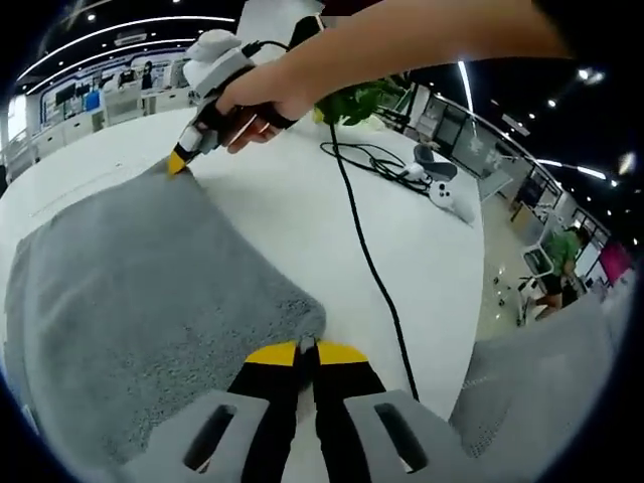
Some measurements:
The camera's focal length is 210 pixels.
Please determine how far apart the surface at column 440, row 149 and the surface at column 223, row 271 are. About 6852mm.
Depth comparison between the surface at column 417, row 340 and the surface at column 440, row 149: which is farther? The surface at column 440, row 149.
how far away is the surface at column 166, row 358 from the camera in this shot About 101mm.
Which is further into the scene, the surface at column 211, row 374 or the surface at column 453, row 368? The surface at column 453, row 368.
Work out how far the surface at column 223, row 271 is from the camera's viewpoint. About 159mm.
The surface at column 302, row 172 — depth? About 359mm.
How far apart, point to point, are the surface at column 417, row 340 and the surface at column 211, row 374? About 173mm.
